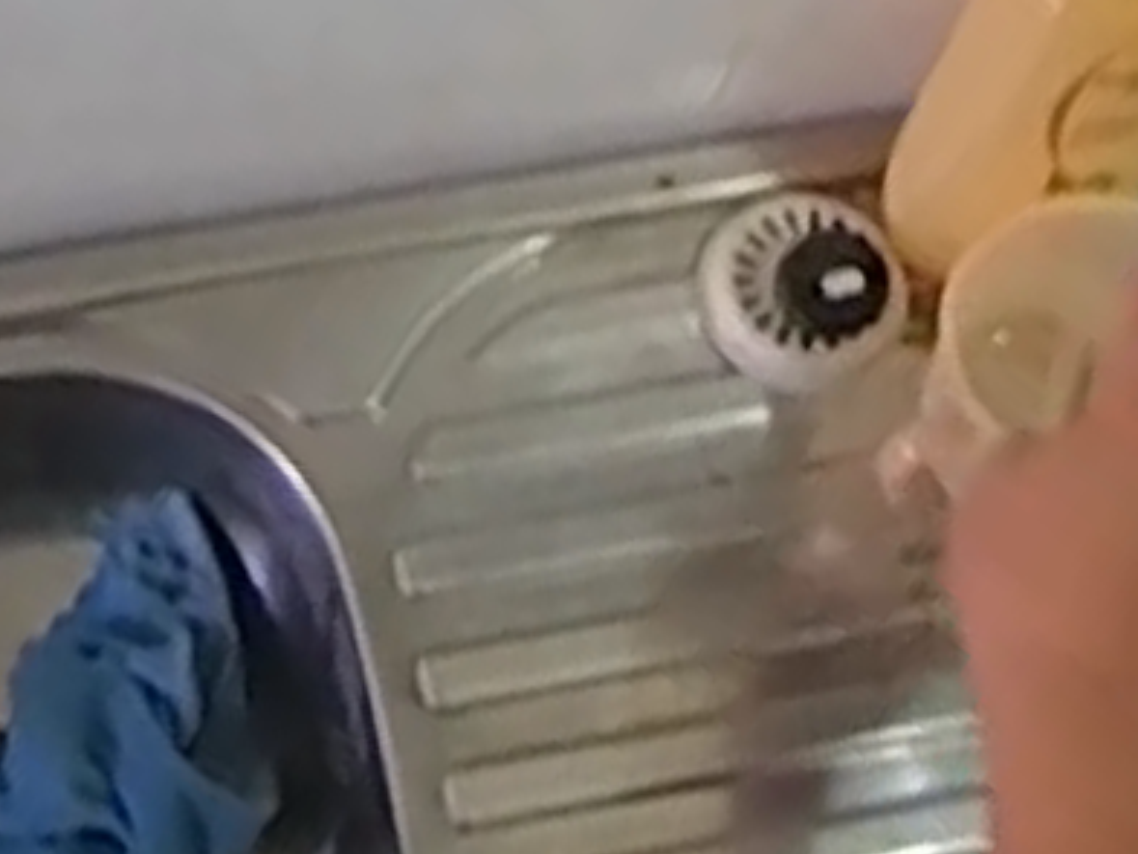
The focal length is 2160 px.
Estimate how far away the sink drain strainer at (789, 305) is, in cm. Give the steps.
Edges: (696, 294), (909, 294)
Real size ≈ 7.5 cm
Size in the image = 909 - 696 = 213 px
Depth = focal length · real size / size in the image = 2160 · 7.5 / 213 = 76.1 cm
